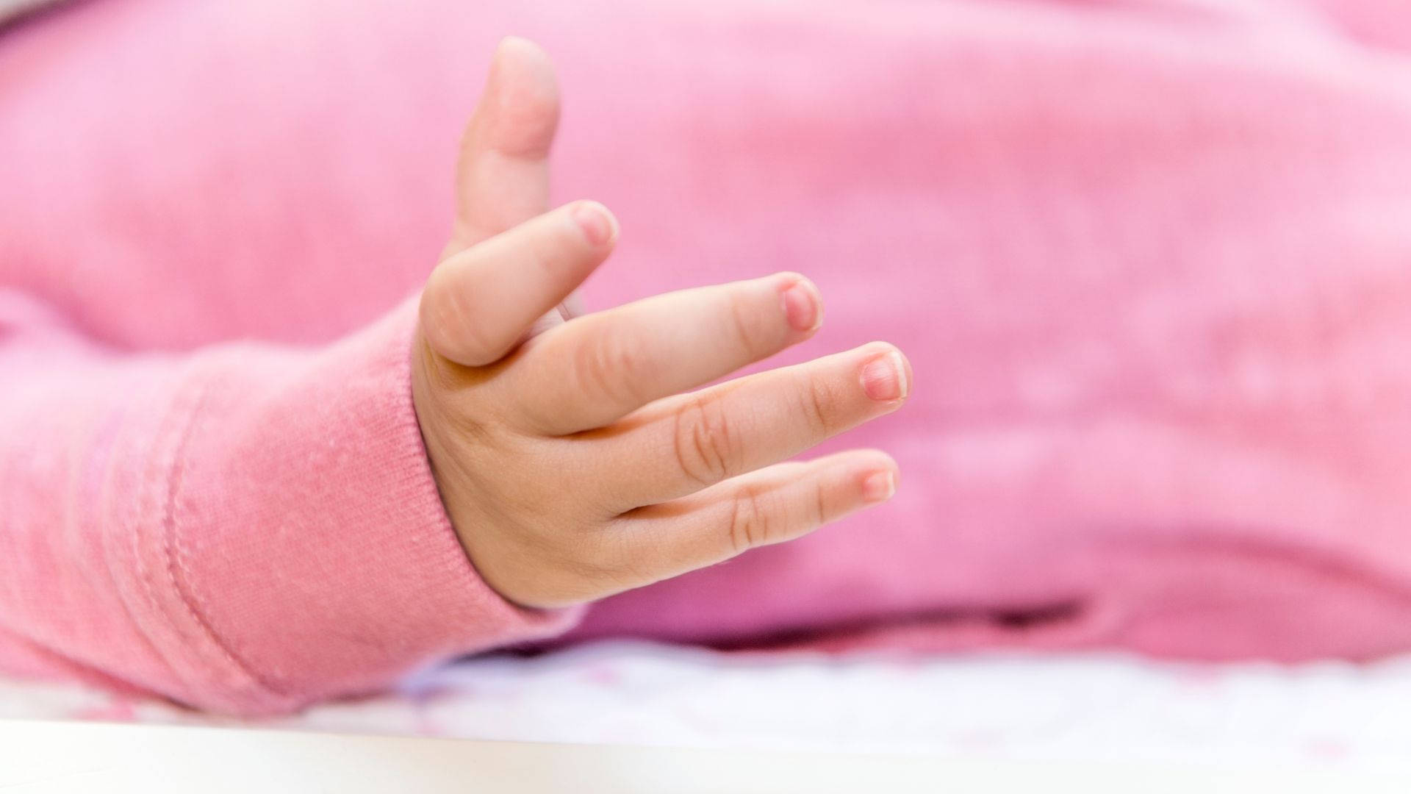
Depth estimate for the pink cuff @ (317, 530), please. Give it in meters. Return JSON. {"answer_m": 0.191}
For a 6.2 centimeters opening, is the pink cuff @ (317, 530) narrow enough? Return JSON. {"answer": true}
